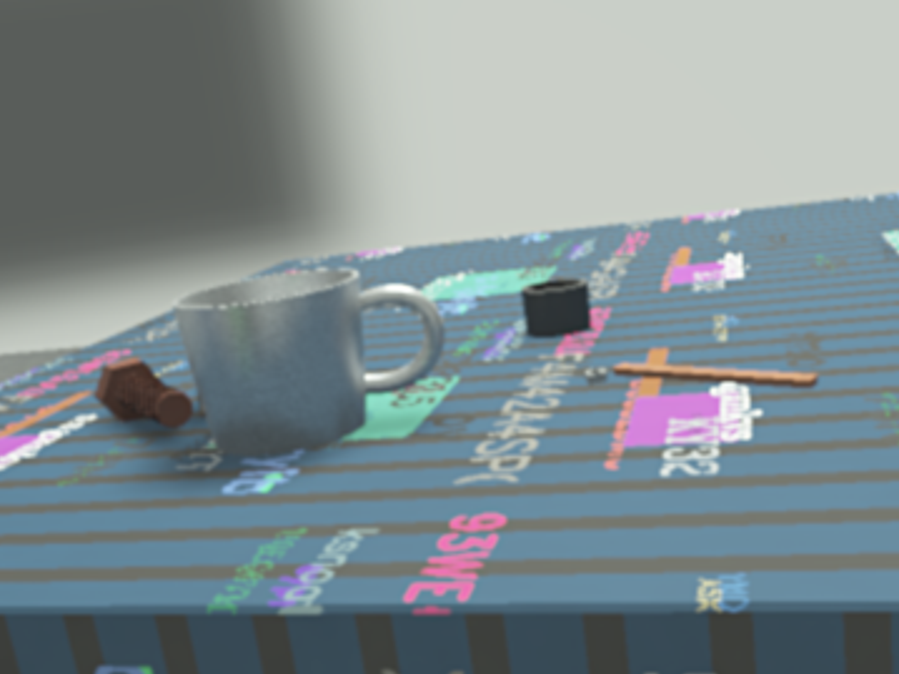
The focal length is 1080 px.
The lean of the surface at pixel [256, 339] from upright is 4 degrees.
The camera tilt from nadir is 79 degrees.
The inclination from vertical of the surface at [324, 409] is 7 degrees.
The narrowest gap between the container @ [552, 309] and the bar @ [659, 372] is 0.102 meters.
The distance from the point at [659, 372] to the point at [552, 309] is 0.131 meters.
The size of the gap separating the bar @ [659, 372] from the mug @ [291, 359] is 0.090 meters.
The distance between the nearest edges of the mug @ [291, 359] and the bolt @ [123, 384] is 0.013 meters.
